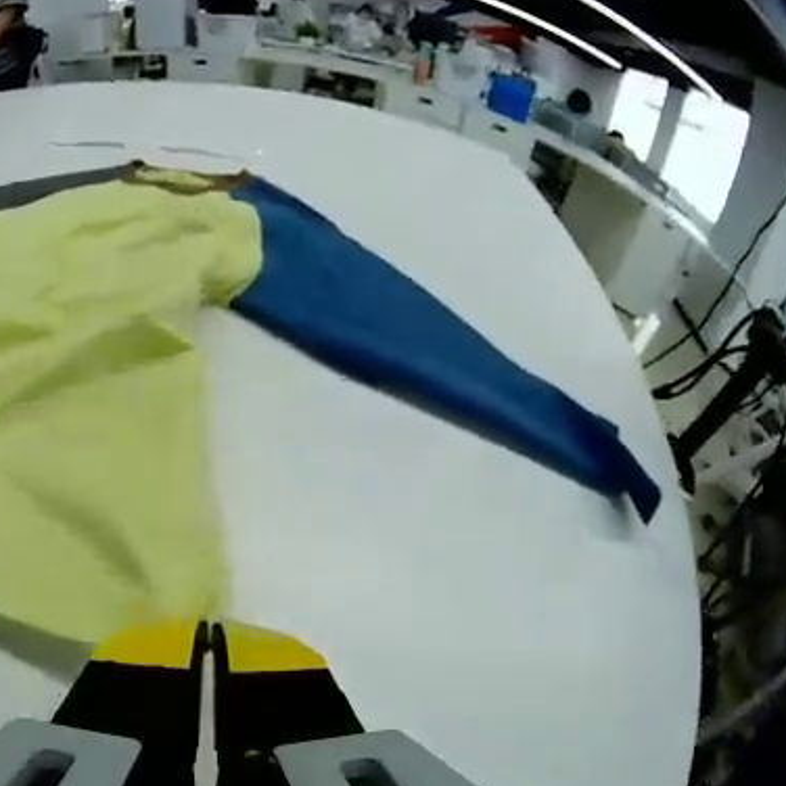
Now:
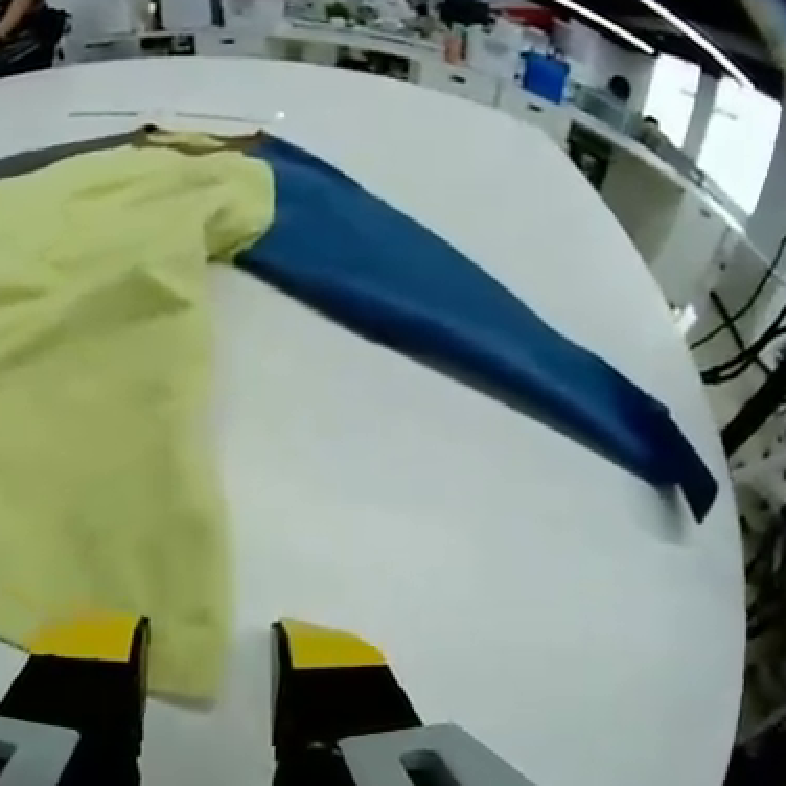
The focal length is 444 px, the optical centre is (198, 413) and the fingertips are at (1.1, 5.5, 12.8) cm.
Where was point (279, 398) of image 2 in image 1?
[273, 432]
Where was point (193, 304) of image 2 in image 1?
[192, 346]
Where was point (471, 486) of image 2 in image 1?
[441, 505]
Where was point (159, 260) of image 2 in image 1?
[159, 304]
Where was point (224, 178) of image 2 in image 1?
[215, 224]
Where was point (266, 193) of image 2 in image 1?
[254, 239]
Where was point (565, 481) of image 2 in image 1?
[524, 498]
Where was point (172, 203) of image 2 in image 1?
[167, 247]
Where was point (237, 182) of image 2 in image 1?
[227, 228]
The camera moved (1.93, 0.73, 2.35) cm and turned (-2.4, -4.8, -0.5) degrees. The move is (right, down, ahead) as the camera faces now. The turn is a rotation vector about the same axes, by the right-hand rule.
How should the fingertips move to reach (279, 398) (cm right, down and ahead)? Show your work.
In image 1: (273, 432)
Lens distortion: small
Corrected for the turn = (273, 432) rotated by (2.4, 4.8, 0.5) degrees = (312, 414)
Shift in x = 312 - 279 = 33 px
Pixels from centre = 312 - 198 = 114 px
Depth = (focal length × move right - pixels from centre × move ahead) / shift = (444 × 1.93 - 114 × 2.35) / 33 = (856.92 - 267.9) / 33 = 589.02 / 33 = 17.8 cm
Right of the camera = (x - centre x) × depth / focal length = (279 - 198) × 17.8 / 444 = 3.2 cm
Down from the camera = (y - centre y) × depth / focal length = (398 - 413) × 17.8 / 444 = -0.6 cm
From the fingertips = (right, down, depth) - fingertips = (3.2, -0.6, 17.8) - (1.1, 5.5, 12.8) = (2.1, -6.1, 5.0) cm
Would closing now pinch that exact spot? no
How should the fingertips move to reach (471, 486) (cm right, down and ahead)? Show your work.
In image 1: (441, 505)
Lens distortion: too large to triangulate
Estimated depth ≈ 14.7 cm
Right of the camera ≈ 10.6 cm
Down from the camera ≈ 2.8 cm
From the fingertips = (right, down, depth) - fingertips = (10.6, 2.8, 14.7) - (1.1, 5.5, 12.8) = (9.5, -2.7, 1.9) cm
Would closing now pinch that exact spot? no
